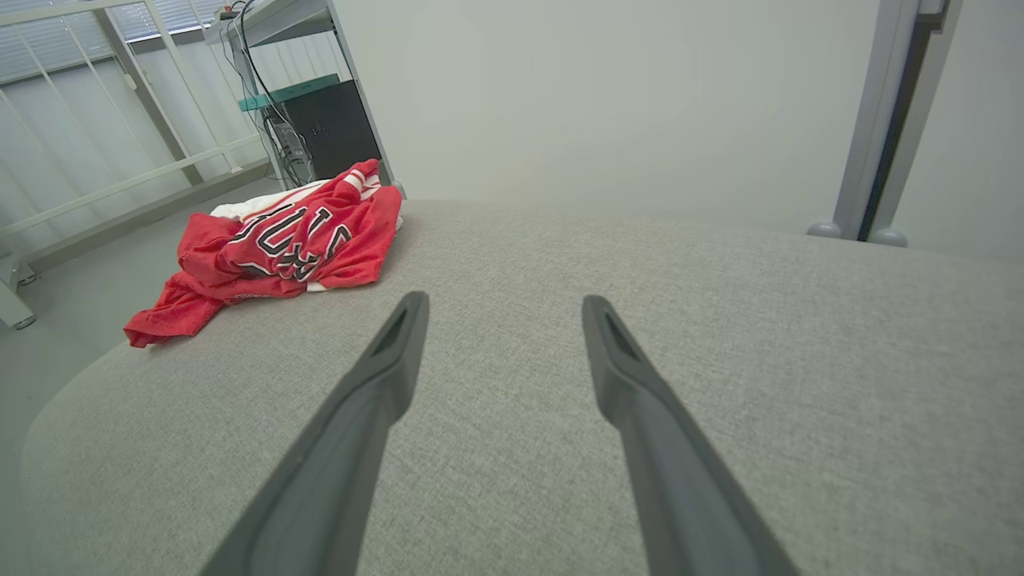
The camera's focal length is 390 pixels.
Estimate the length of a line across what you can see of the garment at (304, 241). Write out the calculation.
True size ≈ 24.2 cm
Opposite edges: (165, 285), (399, 212)
Size in the image = √((399 - 165)² + (285 - 212)²) = 245 px
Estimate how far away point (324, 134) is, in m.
1.900
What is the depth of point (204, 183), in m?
2.468
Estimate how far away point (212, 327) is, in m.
0.357
